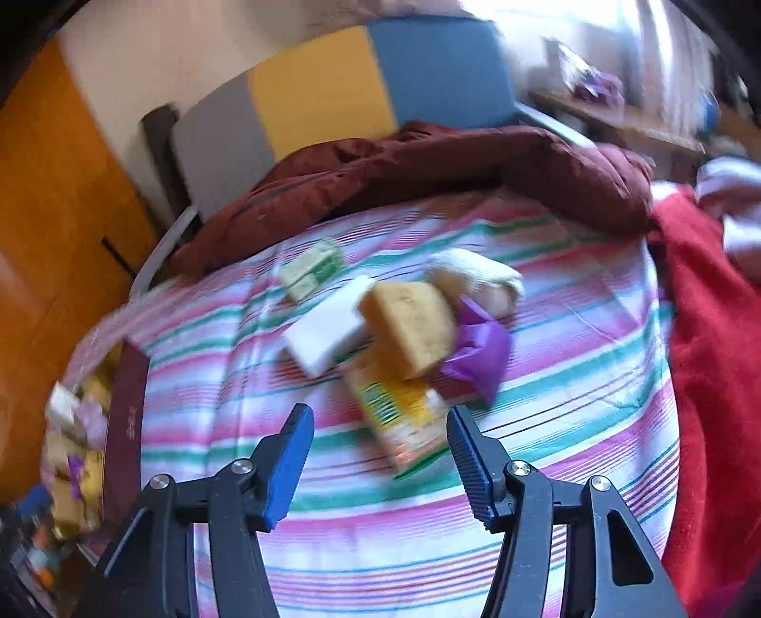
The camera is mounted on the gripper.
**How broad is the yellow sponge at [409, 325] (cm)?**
6 centimetres.

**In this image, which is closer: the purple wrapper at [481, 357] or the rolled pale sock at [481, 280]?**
The purple wrapper.

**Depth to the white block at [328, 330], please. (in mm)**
237 millimetres.

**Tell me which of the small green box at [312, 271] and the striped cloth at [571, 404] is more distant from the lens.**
The small green box.

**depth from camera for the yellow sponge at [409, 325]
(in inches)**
7 inches.

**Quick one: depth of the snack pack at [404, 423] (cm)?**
18 centimetres.

